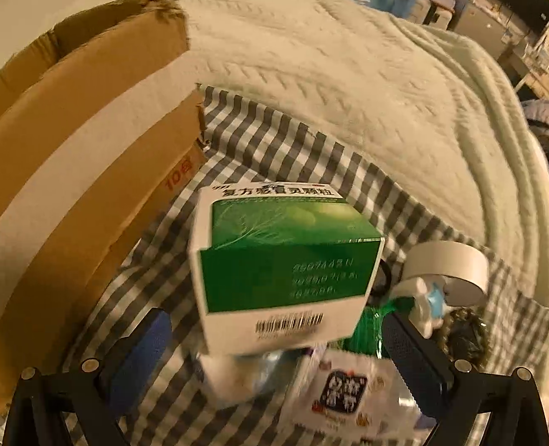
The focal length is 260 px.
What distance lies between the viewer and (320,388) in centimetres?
14.6

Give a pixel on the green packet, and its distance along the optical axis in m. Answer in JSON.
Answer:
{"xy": [363, 326], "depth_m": 0.167}

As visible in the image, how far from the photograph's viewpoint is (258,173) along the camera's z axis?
240 millimetres

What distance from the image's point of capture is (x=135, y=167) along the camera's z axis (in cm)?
13.6

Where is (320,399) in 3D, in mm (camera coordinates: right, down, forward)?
(31, 119, 142)

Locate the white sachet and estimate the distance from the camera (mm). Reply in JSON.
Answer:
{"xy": [338, 391], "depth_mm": 142}

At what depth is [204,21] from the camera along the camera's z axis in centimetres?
31.9

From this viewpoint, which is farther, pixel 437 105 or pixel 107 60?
pixel 437 105

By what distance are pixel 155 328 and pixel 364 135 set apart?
0.234m

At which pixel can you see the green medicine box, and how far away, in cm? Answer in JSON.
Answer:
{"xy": [286, 261], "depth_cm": 10.5}

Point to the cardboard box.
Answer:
[56, 186]

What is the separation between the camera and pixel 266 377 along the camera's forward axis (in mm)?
145

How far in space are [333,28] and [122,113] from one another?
42.2 cm

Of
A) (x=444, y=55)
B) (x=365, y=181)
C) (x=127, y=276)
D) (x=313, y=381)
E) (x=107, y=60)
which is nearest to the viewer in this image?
(x=107, y=60)

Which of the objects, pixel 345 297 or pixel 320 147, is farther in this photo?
pixel 320 147

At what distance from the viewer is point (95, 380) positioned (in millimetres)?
55

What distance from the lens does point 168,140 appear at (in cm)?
15.3

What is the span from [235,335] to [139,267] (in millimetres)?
112

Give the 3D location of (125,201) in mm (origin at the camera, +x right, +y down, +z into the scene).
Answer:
(-93, -15, 140)

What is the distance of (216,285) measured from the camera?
4.12 inches

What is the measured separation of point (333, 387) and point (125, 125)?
20.4cm
